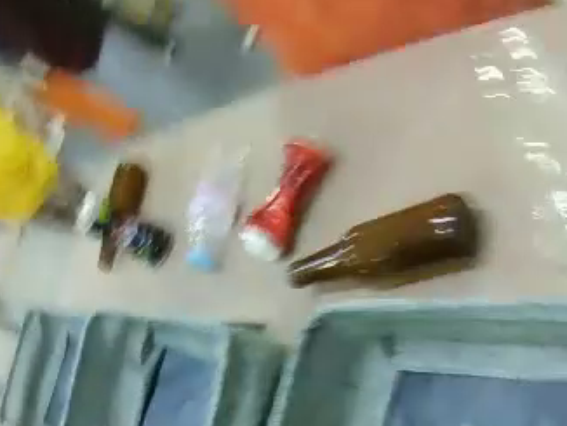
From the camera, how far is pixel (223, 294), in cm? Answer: ~74.2 cm
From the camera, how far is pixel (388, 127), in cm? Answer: ~65.2 cm
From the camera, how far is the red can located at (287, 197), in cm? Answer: ~66.7 cm
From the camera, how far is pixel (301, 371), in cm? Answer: ~46.7 cm
